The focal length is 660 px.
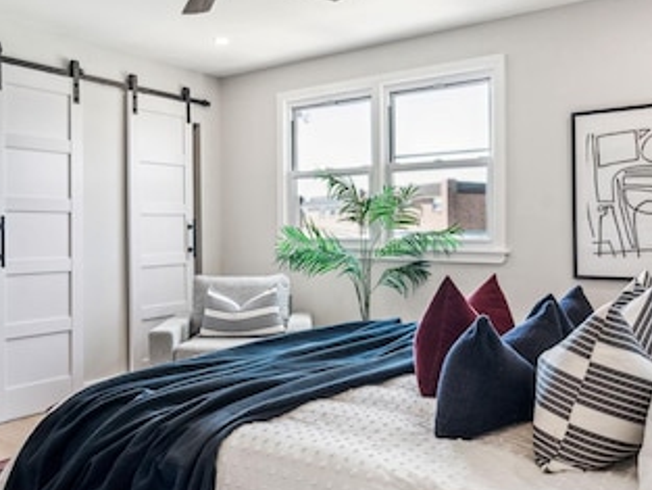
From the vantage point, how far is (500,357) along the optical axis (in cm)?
163

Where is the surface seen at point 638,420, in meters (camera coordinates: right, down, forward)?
(0.62, 0.35, 1.35)

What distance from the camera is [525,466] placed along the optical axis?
1.40m

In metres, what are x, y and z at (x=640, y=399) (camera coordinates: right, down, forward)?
(0.62, 0.30, 1.34)

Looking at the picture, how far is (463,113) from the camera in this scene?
4348mm

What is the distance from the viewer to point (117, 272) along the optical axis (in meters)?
4.67

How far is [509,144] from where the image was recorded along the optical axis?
13.4 feet

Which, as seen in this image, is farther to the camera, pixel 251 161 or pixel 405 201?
pixel 251 161

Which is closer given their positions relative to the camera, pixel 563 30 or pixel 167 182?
pixel 563 30

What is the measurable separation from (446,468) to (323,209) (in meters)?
3.73

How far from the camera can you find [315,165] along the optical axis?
508cm

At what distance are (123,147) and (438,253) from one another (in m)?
2.33

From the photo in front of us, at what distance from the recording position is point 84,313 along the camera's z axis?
446 centimetres

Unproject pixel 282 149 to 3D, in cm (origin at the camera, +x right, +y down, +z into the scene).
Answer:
(-35, -75, 513)

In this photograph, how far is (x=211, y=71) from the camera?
530cm

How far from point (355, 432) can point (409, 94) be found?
133 inches

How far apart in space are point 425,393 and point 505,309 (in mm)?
583

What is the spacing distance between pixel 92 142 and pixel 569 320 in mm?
3540

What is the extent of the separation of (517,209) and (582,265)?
0.50m

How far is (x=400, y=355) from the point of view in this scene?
7.91 ft

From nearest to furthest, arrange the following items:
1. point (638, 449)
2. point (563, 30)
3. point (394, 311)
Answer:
1. point (638, 449)
2. point (563, 30)
3. point (394, 311)

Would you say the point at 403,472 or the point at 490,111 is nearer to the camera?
the point at 403,472

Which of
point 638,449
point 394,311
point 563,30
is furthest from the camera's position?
point 394,311
